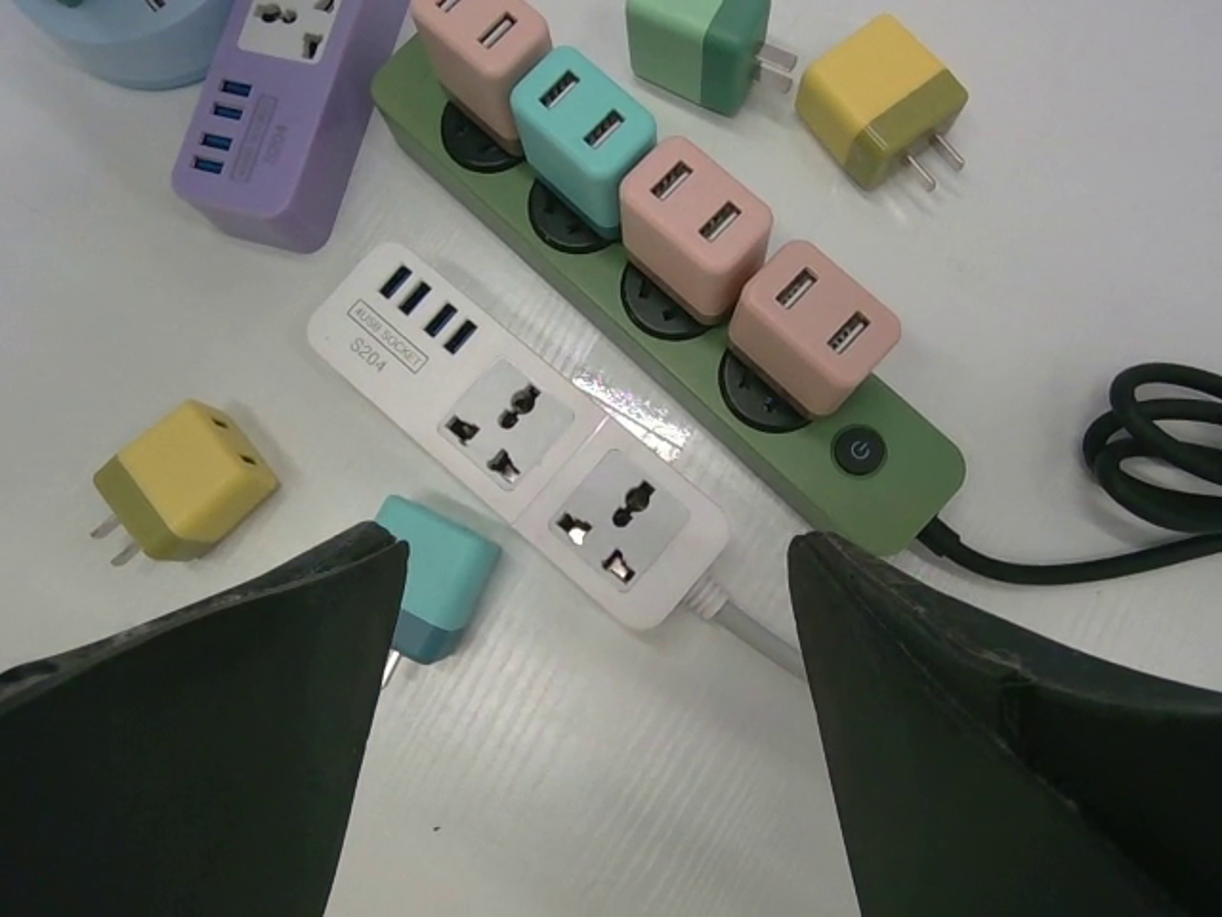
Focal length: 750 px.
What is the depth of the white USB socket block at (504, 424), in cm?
25.2
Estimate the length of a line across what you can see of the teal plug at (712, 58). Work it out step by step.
Real size ≈ 6.1 cm
Edge pixels: (631, 58), (795, 58)
Size in pixels = 795 - 631 = 164 px
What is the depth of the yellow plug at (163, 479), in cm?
26.0
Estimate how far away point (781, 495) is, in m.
0.256
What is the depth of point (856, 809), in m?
0.112
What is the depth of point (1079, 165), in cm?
27.3
